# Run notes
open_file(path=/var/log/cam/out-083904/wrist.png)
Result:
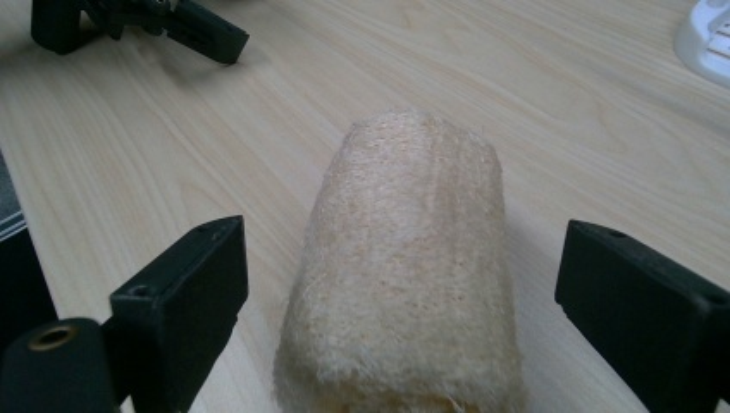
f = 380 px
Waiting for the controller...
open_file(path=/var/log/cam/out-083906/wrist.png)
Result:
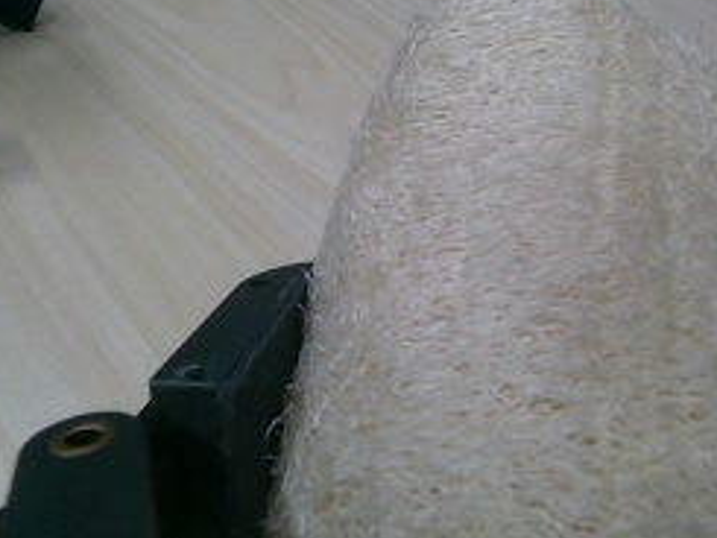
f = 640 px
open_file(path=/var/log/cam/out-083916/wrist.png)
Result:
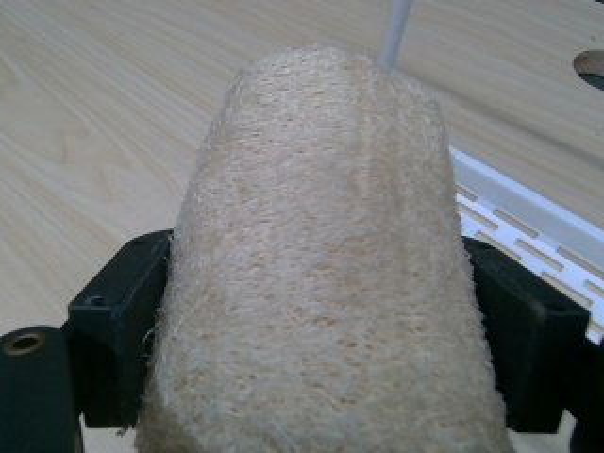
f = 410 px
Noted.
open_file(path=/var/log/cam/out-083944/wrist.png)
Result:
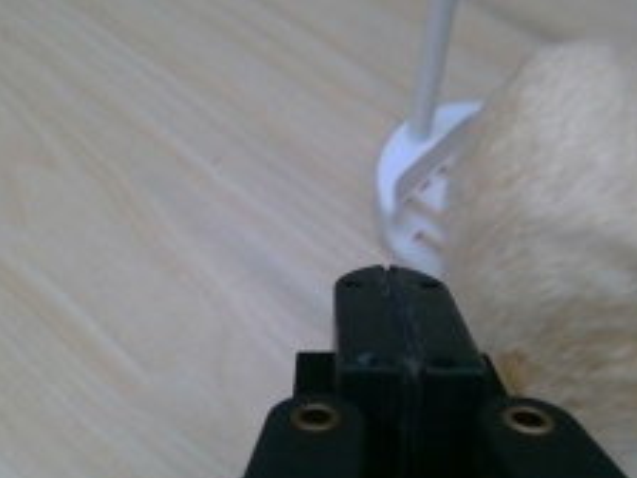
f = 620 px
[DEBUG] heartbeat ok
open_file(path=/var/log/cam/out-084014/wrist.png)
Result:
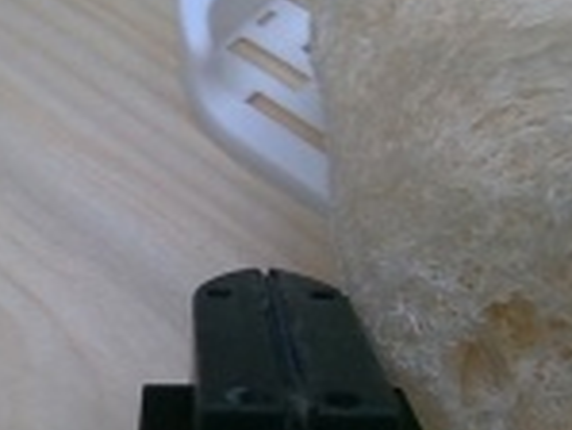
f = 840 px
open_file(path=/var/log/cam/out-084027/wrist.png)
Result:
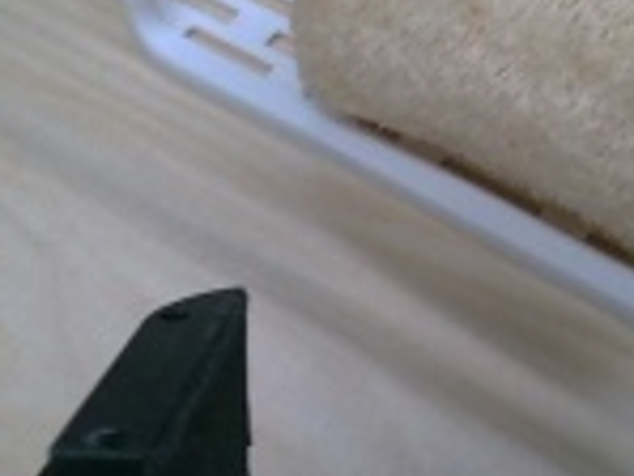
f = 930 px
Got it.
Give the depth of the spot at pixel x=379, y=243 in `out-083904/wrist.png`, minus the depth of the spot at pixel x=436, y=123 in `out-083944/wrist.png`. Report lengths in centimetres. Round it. -11
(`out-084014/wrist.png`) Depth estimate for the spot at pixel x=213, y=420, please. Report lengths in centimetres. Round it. 7
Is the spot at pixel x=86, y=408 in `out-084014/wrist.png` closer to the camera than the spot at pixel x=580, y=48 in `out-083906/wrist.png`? No.
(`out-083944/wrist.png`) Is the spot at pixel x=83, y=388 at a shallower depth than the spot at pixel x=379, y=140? Yes.
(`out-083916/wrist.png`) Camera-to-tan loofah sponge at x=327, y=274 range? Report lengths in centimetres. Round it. 6
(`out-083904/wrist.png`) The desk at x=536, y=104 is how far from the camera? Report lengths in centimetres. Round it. 19
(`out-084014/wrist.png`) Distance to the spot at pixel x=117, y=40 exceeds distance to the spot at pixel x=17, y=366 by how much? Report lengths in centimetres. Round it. 4
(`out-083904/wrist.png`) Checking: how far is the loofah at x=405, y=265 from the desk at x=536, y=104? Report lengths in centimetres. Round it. 15
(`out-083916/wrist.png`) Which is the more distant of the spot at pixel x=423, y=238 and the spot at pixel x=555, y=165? spot at pixel x=555, y=165
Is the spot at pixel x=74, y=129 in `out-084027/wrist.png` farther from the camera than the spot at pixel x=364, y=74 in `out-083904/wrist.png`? No.
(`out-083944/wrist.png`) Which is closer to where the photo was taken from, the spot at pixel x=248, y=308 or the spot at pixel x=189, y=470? spot at pixel x=189, y=470
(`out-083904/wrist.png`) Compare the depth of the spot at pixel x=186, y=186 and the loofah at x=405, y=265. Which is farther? spot at pixel x=186, y=186
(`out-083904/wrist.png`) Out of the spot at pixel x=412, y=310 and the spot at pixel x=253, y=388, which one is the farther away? spot at pixel x=253, y=388
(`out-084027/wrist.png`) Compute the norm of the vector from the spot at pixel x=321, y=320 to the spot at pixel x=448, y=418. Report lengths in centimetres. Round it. 3
